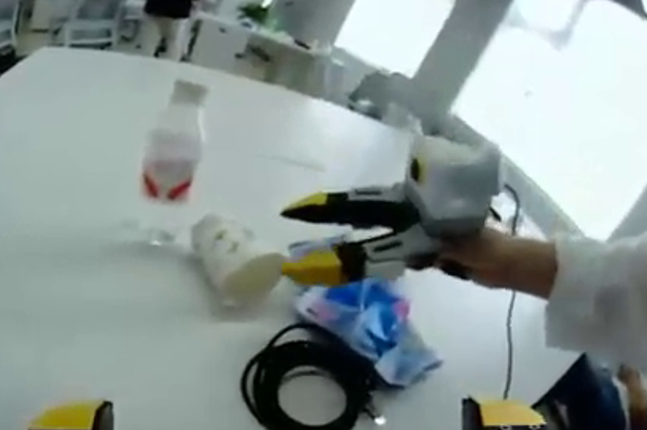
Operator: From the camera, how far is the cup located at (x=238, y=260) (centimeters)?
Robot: 29.5 cm.
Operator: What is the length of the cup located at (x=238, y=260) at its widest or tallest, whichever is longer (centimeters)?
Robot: 9.4 cm.
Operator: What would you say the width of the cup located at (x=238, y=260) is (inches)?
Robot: 2.5 in.
